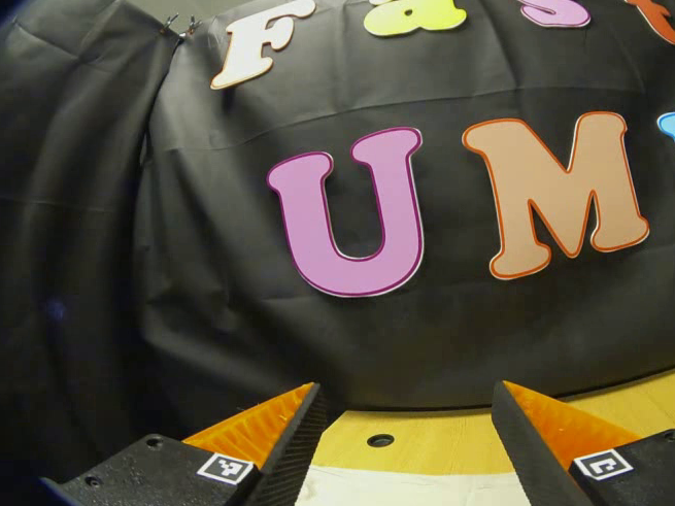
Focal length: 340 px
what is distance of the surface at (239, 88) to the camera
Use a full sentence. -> The image puts the surface at (239, 88) at a depth of 65.2 cm.
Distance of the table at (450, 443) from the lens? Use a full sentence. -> The camera sees the table at (450, 443) at a depth of 43.6 cm.
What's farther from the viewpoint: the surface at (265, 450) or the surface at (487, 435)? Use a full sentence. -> Of the two, the surface at (265, 450) and the surface at (487, 435), the farther is the surface at (487, 435).
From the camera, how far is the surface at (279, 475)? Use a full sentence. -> In this image, the depth of the surface at (279, 475) is roughly 7.9 cm.
